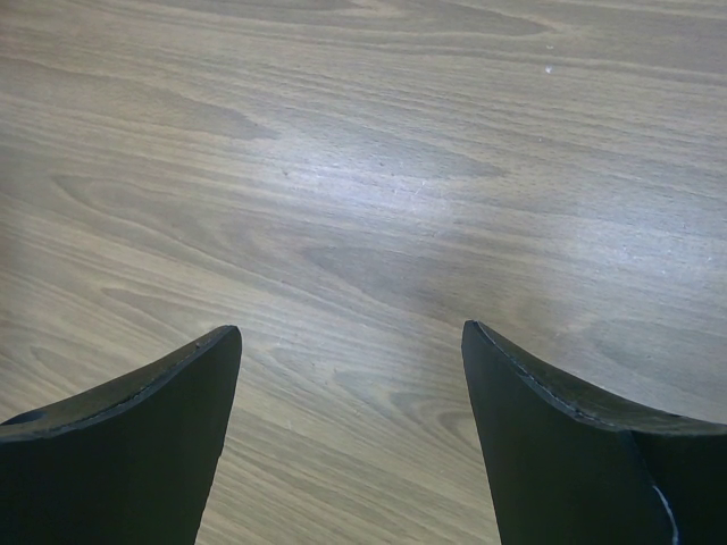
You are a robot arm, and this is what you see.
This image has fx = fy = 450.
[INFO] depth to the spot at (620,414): 7.3 centimeters
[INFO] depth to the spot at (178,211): 29.8 centimeters
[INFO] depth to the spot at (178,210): 29.8 centimeters
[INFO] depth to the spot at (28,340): 35.2 centimeters
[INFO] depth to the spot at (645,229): 20.9 centimeters
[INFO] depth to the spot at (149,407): 8.7 centimeters
